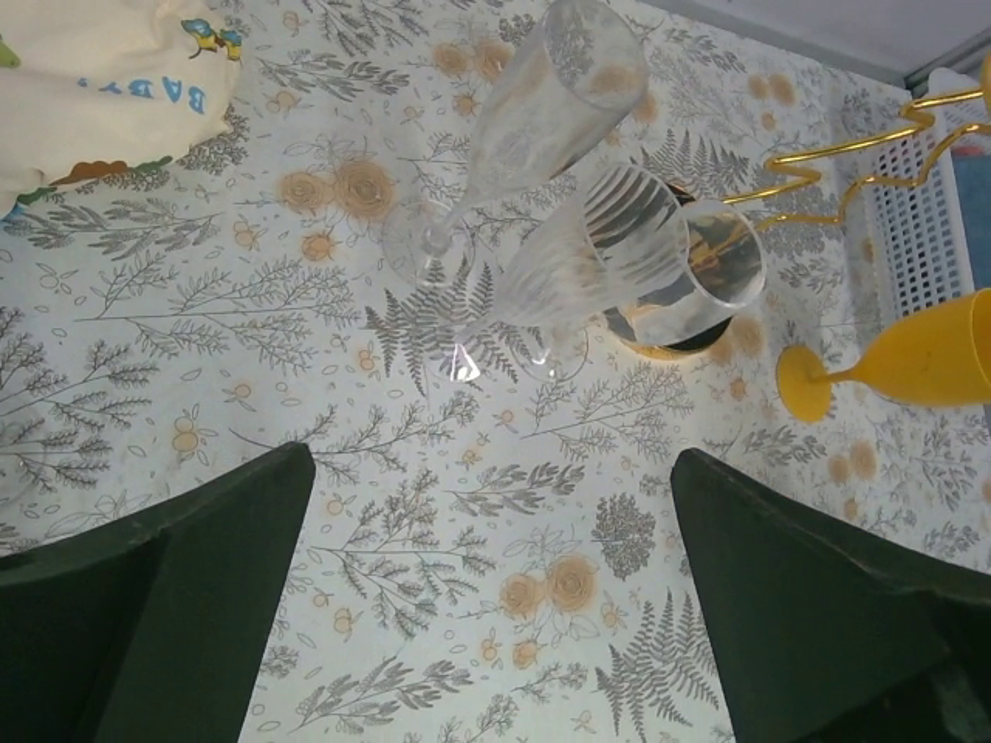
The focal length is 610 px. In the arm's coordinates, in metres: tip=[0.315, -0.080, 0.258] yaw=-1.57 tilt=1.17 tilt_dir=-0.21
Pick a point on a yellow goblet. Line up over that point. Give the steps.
Yellow goblet: pixel (931, 359)
Spot straight below the gripper: (309, 498)
Error right in the picture ≈ 0.413 m
Error up in the picture ≈ 0.104 m
Picture right, in the arm's axes = (cos(yaw), sin(yaw)) = (cos(-1.57), sin(-1.57)) = (0.001, -1.000)
Picture up, in the arm's axes = (-sin(yaw), cos(yaw)) = (1.000, 0.001)
Move = error right * picture right + error up * picture up = 0.413 * (0.001, -1.000) + 0.104 * (1.000, 0.001) = (0.104, -0.413) m
Target = tip + move = (0.315, -0.080) + (0.104, -0.413) = (0.419, -0.493) m
Length of the move = sqrt(0.104^2 + (-0.413)^2) = 0.426 m
Lined up to begin with (within 0.02 m)? 0.426 >= 0.02, so no
